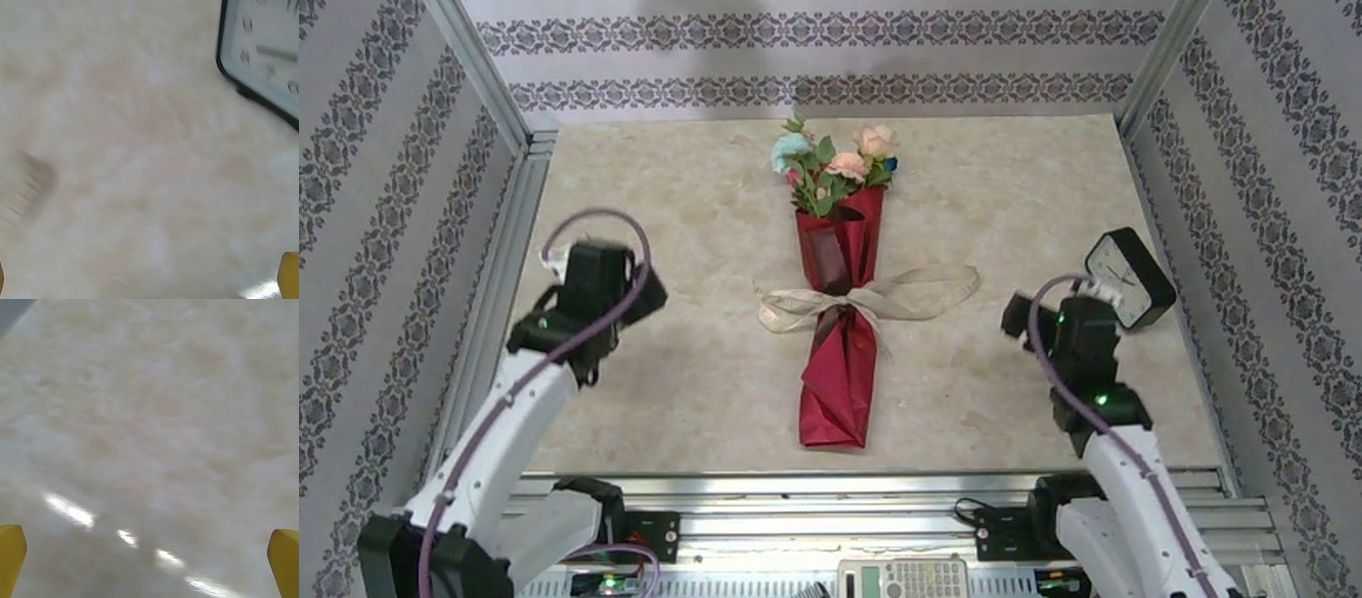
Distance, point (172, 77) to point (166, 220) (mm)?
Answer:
147 mm
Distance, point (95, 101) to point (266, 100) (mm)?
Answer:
163 mm
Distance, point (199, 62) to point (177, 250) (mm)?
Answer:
187 mm
